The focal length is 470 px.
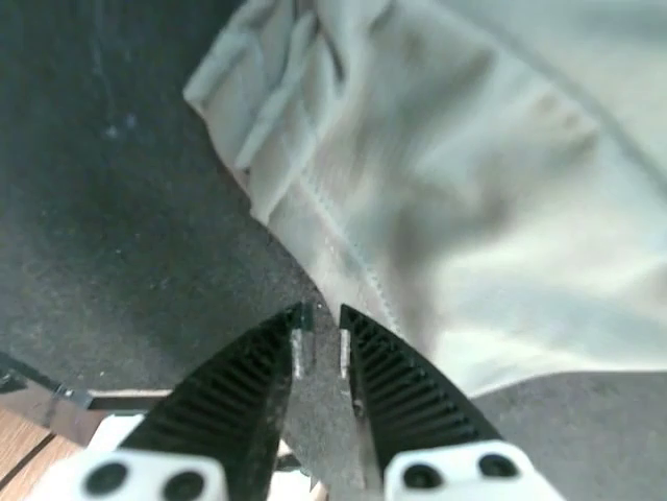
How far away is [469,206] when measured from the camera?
0.124m

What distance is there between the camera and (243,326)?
16.2cm

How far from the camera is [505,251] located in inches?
5.05

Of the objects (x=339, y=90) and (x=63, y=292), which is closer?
(x=339, y=90)

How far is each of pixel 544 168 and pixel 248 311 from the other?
100 mm

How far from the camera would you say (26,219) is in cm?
14.2

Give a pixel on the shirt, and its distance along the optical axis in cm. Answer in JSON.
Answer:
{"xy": [459, 177], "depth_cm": 12.0}

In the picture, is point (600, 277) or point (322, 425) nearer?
point (600, 277)

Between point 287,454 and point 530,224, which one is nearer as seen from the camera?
point 530,224

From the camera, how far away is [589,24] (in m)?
0.095

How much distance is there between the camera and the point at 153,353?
0.177 metres

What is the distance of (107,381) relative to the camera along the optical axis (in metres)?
0.192

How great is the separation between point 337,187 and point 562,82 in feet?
0.190

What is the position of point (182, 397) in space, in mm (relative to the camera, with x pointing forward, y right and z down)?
(94, -33, 29)

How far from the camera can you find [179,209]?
134mm

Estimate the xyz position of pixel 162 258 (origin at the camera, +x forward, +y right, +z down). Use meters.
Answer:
(0.147, -0.059, 0.002)

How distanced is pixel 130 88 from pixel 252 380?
0.075 metres

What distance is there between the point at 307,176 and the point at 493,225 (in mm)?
51
